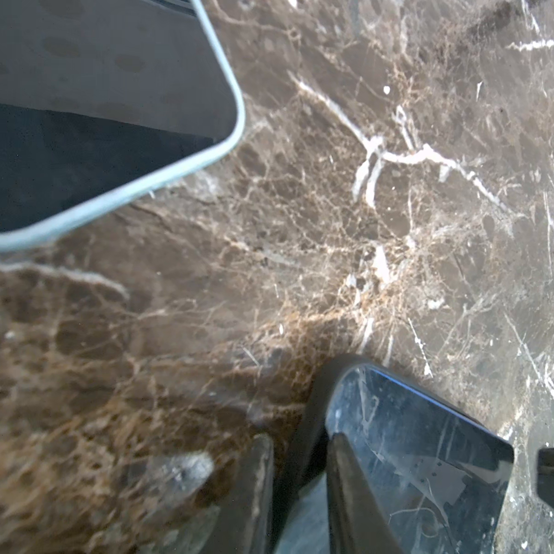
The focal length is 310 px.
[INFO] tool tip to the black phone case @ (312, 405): 0.015 metres
